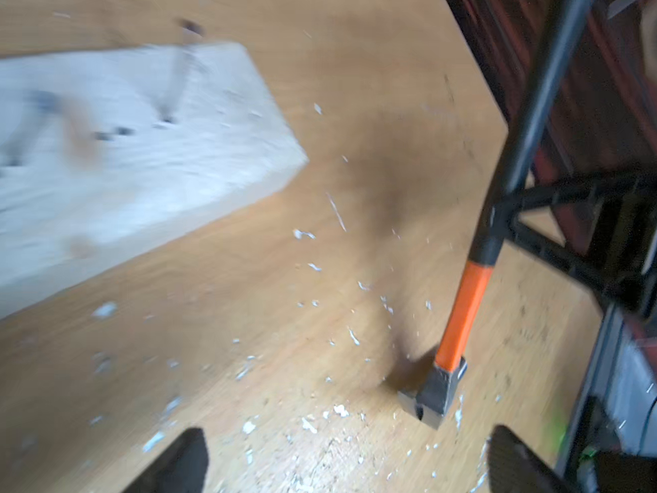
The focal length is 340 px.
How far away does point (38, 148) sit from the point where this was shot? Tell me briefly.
Somewhere near 13.2 centimetres.
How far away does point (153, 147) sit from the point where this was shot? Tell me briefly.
Somewhere near 15.6 centimetres.
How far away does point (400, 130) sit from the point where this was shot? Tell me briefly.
Somewhere near 34.1 centimetres.
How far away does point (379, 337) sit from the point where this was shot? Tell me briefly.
Somewhere near 25.0 centimetres.
